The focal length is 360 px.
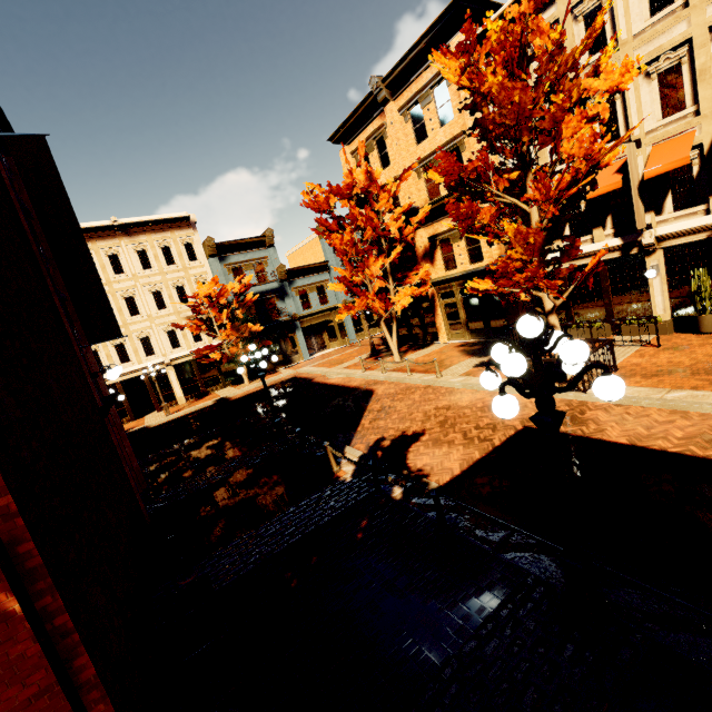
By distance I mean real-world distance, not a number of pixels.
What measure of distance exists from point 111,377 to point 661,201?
18.3m

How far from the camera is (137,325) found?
25438mm

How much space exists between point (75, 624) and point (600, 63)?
13576 millimetres

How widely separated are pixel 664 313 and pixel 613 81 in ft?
28.7

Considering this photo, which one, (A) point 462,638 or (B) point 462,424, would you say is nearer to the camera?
(A) point 462,638

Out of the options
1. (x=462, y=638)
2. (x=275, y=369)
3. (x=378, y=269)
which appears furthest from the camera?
(x=275, y=369)

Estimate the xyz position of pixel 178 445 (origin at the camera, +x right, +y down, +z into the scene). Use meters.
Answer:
(-8.06, 4.07, 16.17)

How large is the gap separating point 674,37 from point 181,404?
102 ft

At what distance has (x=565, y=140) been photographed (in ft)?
30.3

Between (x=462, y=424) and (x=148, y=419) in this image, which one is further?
(x=148, y=419)

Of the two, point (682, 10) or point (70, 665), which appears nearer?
point (70, 665)

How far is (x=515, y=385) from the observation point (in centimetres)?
348

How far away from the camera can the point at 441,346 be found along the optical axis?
2148cm

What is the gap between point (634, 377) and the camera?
401 inches

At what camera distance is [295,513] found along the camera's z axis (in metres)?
8.12

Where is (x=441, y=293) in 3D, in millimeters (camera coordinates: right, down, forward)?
(5132, -3791, 21469)

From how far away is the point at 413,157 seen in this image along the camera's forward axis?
20016 millimetres

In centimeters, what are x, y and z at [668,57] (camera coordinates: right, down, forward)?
(978, -936, 1116)

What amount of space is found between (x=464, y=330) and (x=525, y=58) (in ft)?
46.2

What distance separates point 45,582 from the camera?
3.00 m

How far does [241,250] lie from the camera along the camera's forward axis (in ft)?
95.1

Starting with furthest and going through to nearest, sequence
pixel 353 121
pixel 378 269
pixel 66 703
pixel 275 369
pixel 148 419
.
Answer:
pixel 275 369, pixel 148 419, pixel 353 121, pixel 378 269, pixel 66 703

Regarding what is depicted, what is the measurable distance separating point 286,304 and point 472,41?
80.8 feet
